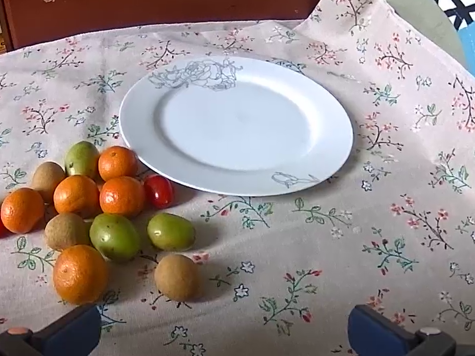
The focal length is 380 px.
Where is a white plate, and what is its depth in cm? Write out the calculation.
Location: (216, 124)
Opposite edges: (119, 114), (353, 138)
Span in the image = √((353 - 119)² + (138 - 114)²) = 235 px
Real span ≈ 19.9 cm
Distance from the camera = focal length × real span / span in the image = 380 × 19.9 / 235 = 32.2 cm
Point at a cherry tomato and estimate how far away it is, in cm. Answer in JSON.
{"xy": [159, 191], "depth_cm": 25.4}
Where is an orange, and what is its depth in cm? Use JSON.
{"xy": [80, 267], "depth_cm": 19.9}
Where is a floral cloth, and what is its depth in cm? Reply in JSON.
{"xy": [449, 221], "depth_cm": 27.2}
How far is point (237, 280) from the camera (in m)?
0.23
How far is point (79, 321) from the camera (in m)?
0.11
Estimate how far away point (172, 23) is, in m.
0.43
